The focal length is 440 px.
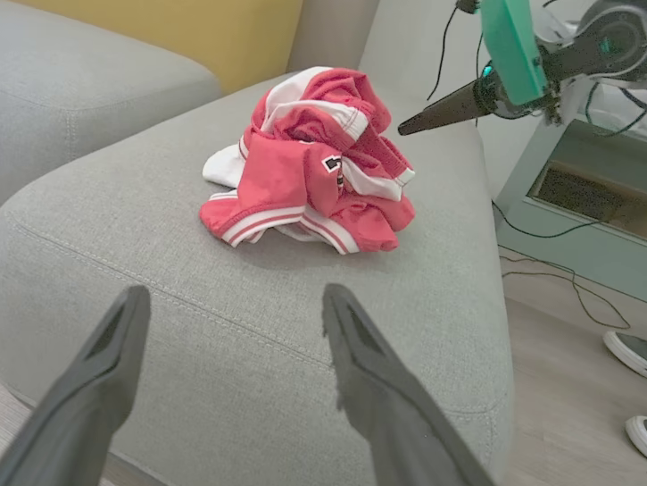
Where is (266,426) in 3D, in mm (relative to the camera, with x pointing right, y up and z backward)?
(-48, -153, -361)

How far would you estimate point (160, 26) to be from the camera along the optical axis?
1094 mm

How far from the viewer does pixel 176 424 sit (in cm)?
38.7

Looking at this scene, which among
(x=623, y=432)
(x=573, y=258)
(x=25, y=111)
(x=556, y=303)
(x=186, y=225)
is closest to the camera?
(x=186, y=225)

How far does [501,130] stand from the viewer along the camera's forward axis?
4.972ft

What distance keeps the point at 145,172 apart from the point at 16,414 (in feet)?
1.306

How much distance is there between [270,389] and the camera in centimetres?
35.4

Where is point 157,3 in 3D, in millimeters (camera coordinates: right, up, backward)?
(-427, 625, -1074)

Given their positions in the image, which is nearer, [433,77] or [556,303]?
[556,303]

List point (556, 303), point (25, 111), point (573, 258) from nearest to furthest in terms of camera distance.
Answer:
point (25, 111)
point (556, 303)
point (573, 258)

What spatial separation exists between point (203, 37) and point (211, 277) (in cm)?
91.8

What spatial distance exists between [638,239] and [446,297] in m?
1.220

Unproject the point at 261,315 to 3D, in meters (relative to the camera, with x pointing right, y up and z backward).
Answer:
(-0.053, -0.062, -0.368)

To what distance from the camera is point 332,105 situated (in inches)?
14.44

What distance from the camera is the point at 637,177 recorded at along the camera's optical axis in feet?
4.546

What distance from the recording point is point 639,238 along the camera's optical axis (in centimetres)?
139.7

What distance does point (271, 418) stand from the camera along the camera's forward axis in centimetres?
35.8

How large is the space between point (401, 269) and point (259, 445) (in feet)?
0.704

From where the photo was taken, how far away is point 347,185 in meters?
0.406

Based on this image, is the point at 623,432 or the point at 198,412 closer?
the point at 198,412

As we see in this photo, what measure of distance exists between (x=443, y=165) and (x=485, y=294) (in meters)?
0.357

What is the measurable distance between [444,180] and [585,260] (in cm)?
93.8

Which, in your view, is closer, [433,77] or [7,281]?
[7,281]
